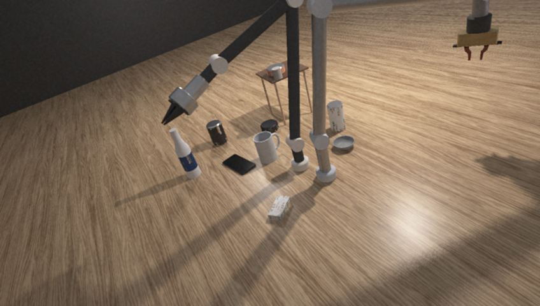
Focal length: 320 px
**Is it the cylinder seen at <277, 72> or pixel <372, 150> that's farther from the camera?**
The cylinder seen at <277, 72>

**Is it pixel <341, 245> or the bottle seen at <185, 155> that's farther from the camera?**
The bottle seen at <185, 155>

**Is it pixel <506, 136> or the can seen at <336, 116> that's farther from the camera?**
The can seen at <336, 116>

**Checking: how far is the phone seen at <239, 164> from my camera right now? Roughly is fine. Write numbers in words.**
One hundred thirty-four centimetres

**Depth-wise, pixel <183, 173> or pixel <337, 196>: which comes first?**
Pixel <337, 196>

